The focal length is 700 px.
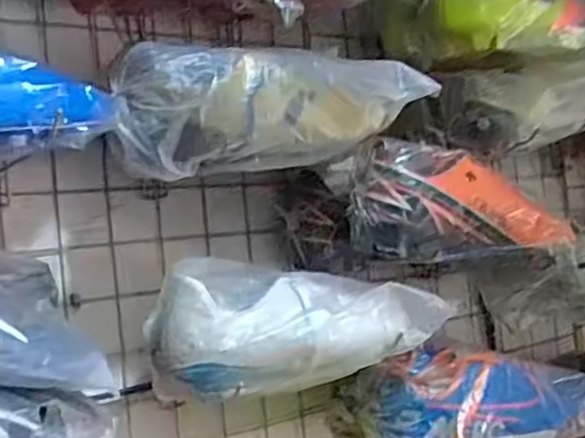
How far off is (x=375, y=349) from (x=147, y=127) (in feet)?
0.889

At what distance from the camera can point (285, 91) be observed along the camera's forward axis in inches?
22.81

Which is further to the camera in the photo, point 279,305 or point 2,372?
point 279,305

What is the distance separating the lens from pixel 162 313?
22.49 inches

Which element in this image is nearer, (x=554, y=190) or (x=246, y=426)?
(x=246, y=426)

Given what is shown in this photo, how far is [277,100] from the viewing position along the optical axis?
1.897ft

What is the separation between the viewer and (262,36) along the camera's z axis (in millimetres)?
765

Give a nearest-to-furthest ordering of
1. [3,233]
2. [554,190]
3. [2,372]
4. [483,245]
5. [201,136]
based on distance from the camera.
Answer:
[2,372] → [201,136] → [3,233] → [483,245] → [554,190]

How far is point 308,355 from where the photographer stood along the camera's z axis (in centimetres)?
58.0

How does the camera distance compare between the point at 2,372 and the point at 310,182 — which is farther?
the point at 310,182

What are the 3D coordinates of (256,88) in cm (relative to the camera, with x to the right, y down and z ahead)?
(-2.9, -10.5, 56.6)

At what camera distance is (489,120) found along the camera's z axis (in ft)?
2.373

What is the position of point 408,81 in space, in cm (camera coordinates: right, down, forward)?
(10.5, -12.4, 63.6)

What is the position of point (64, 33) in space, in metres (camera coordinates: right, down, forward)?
(-0.215, -0.175, 0.661)

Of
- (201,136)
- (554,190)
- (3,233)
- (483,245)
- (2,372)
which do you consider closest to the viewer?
(2,372)

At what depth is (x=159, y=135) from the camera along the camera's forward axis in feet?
1.760

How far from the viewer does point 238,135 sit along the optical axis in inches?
22.07

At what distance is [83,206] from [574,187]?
72.5 centimetres

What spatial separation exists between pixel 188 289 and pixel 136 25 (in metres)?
0.288

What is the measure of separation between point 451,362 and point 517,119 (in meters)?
0.258

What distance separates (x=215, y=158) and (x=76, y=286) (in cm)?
20.5

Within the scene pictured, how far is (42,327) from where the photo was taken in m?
0.498

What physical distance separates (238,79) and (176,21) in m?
0.191
